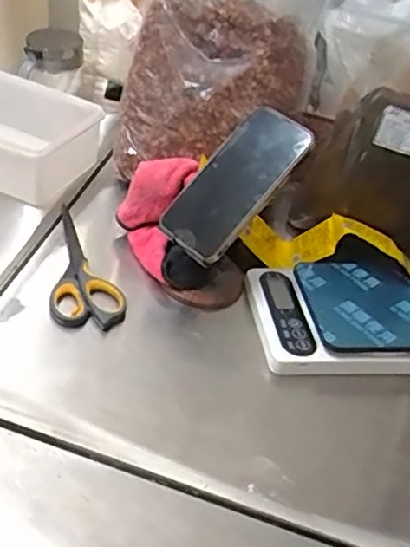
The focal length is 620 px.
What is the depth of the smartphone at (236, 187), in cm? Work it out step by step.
Edge pixels: (293, 119), (182, 248)
Real size parallel to the image plane ≈ 16.8 cm
Apparent size = √((293 − 182)² + (248 − 119)²) = 170 px
Depth = focal length × real size ÷ apparent size = 620 × 16.8 ÷ 170 = 61.3 cm
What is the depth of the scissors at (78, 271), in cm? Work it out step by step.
Edge pixels: (68, 209), (53, 320)
Real size parallel to the image plane ≈ 11.9 cm
Apparent size = √((68 − 53)² + (320 − 209)²) = 112 px
Depth = focal length × real size ÷ apparent size = 620 × 11.9 ÷ 112 = 65.9 cm
